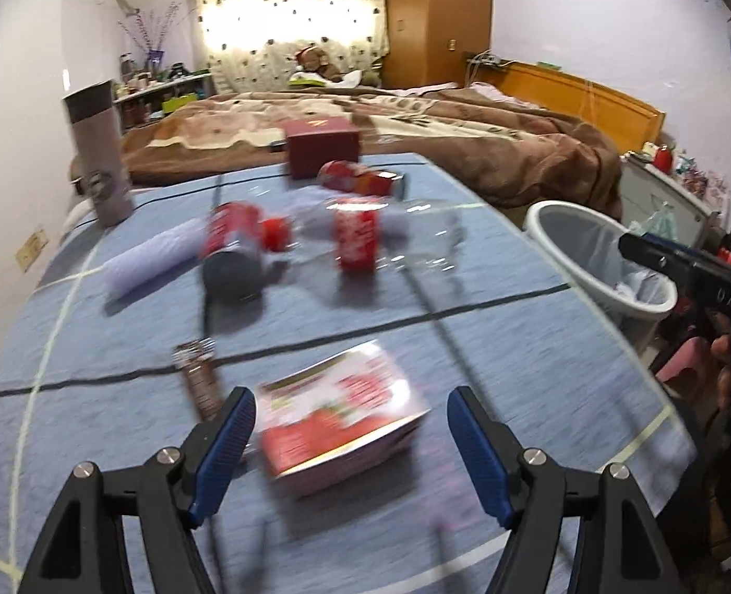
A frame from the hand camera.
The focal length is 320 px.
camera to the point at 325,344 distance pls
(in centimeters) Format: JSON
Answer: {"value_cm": 20.7}
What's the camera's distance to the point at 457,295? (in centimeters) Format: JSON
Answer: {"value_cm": 24.8}
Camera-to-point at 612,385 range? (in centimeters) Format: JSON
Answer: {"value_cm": 18.3}
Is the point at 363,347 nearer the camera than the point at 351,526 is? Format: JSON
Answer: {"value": false}
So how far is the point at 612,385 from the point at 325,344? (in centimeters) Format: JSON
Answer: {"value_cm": 21.8}
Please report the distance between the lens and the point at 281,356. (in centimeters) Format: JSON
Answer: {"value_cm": 19.7}
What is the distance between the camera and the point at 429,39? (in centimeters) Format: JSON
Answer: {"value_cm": 158.6}
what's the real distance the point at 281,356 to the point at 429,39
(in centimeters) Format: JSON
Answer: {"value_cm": 228.1}
